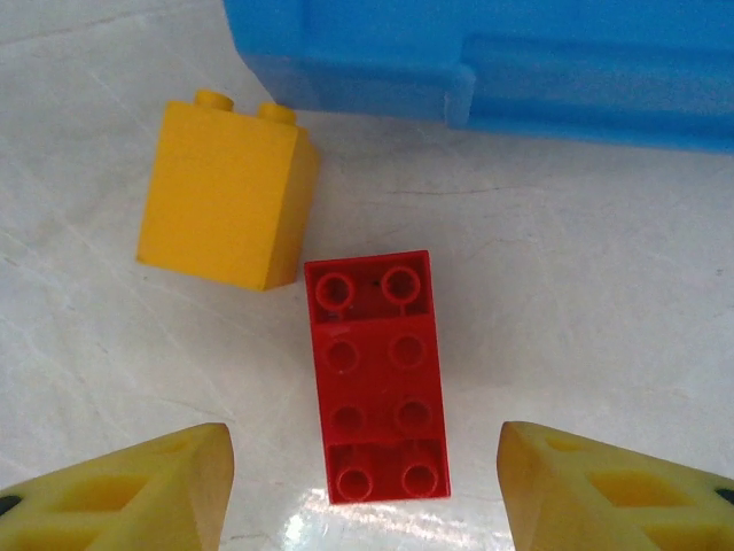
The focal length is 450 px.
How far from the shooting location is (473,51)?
7.4cm

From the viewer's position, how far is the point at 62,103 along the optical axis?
0.137 m

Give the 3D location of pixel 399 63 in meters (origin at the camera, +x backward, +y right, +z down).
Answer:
(-0.076, 0.007, -0.036)

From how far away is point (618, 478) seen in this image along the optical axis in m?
0.070

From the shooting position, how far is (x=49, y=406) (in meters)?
0.141

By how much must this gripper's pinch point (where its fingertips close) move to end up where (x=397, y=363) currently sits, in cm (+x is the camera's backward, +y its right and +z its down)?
(-1.6, 0.8, -1.4)

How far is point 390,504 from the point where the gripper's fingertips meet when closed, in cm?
5.3

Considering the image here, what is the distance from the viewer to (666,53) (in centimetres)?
7.1

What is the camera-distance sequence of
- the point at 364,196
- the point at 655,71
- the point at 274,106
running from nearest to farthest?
the point at 655,71 < the point at 274,106 < the point at 364,196

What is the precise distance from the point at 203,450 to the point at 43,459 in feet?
0.333

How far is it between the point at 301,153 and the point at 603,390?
0.107 metres

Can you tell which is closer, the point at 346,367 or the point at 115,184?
the point at 346,367

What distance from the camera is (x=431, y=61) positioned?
0.075 meters

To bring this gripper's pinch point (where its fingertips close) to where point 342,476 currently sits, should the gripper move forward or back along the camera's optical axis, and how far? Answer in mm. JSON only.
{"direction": "forward", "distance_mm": 19}

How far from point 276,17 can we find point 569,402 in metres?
0.122

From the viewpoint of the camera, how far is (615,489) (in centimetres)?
7.1

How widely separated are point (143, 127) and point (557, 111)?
0.115 m

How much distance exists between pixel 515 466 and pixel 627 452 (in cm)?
1.9

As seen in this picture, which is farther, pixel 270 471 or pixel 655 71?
pixel 270 471

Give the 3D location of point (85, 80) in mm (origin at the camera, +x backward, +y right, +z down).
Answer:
(-136, -84, -60)

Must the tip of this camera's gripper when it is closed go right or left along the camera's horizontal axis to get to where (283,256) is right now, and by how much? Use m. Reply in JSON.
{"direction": "left", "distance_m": 0.020}

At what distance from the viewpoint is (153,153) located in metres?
0.135

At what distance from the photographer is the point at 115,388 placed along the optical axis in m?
0.139

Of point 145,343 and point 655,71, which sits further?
point 145,343

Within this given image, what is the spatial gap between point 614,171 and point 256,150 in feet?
0.321

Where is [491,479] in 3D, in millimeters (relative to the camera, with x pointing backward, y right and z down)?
(-132, 38, 59)

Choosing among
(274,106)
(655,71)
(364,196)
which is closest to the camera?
(655,71)
